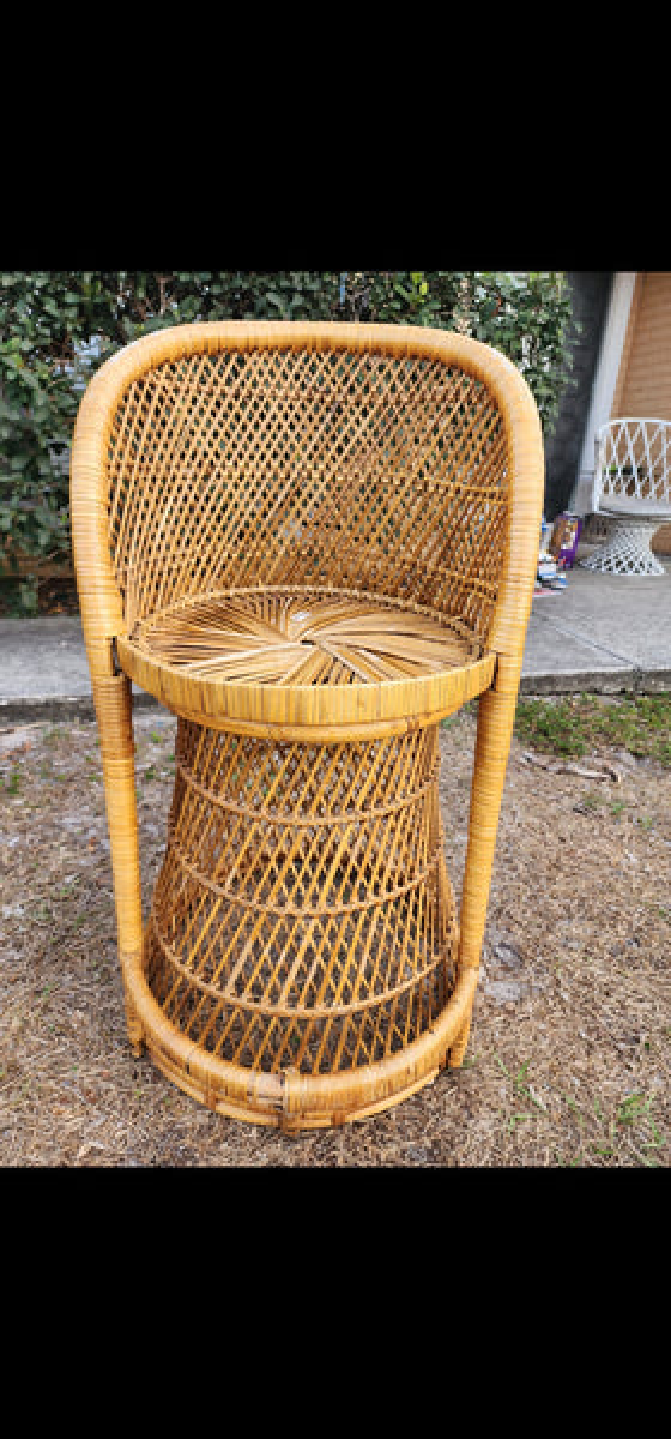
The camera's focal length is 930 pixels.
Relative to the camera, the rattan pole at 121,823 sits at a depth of 44.7 in.
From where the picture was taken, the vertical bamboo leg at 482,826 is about 44.9 in away.
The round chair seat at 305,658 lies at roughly 42.8 in from the camera.
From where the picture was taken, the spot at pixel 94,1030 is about 48.9 in away.
